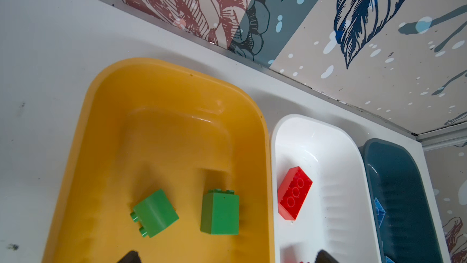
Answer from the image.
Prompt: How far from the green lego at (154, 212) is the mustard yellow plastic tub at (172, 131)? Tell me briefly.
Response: Close to 9.1 cm.

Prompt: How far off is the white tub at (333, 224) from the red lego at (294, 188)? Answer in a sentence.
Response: I get 9.3 cm.

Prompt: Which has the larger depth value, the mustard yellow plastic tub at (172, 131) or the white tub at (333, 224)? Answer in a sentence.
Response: The farther one is the white tub.

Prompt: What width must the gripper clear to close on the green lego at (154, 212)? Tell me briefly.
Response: Approximately 3.2 cm.

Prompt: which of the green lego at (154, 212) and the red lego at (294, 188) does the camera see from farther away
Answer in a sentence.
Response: It's the red lego.

